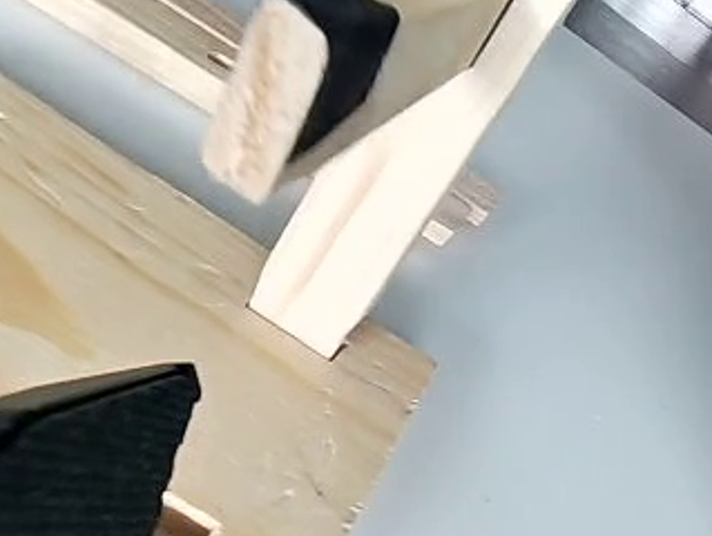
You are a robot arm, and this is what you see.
### Which is closer: the spot at (378, 59), the spot at (581, 523)?
The spot at (378, 59).

### Which one is closer up, the spot at (617, 514) or the spot at (583, 322)?
The spot at (617, 514).

### What's the camera depth reading for the spot at (277, 523)?
182 millimetres.

### Looking at this photo, what's the depth of the spot at (373, 79)?
127 millimetres.

### depth from camera for the spot at (684, 481)
298 millimetres.

